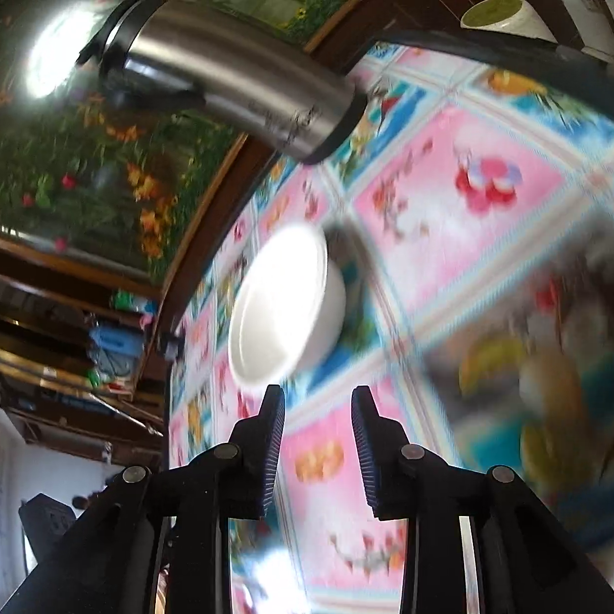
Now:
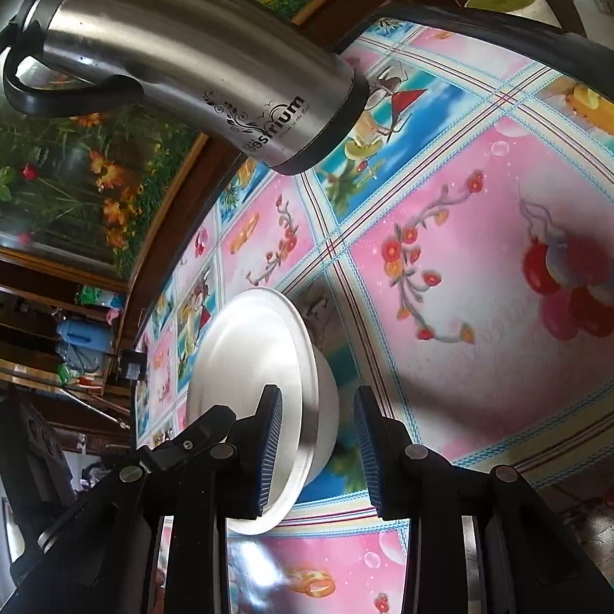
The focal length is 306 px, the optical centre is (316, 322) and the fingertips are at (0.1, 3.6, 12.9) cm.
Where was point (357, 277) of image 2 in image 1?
[358, 218]
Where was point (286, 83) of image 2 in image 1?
[305, 96]
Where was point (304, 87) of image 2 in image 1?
[317, 99]
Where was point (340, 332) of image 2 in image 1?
[347, 254]
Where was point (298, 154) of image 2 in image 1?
[317, 148]
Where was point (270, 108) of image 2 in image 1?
[296, 115]
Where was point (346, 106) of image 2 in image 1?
[349, 112]
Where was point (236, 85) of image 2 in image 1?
[271, 98]
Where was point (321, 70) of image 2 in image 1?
[329, 87]
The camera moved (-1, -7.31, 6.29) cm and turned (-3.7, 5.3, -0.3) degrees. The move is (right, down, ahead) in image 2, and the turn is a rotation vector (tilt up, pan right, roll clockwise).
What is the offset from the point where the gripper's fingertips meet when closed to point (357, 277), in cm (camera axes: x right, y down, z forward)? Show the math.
Match in image 1: (358, 218)
Lens distortion: too large to triangulate
Depth: about 16.5 cm
Right of the camera = (x - centre x) * depth / focal length = (357 - 316) * 16.5 / 306 = 2.2 cm
Down from the camera = (y - centre y) * depth / focal length = (277 - 322) * 16.5 / 306 = -2.4 cm
Offset = (right, down, depth) - fingertips = (2.2, -2.4, 16.5) - (0.1, 3.6, 12.9) = (2.1, -6.0, 3.6) cm
Would closing now pinch that exact spot? no
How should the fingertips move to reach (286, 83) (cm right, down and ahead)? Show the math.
Match in image 1: (305, 96)
Lens distortion: too large to triangulate
Depth: about 16.6 cm
Right of the camera: about -2.1 cm
Down from the camera: about -16.9 cm
Offset = (right, down, depth) - fingertips = (-2.1, -16.9, 16.6) - (0.1, 3.6, 12.9) = (-2.2, -20.5, 3.7) cm
Would closing now pinch that exact spot? no
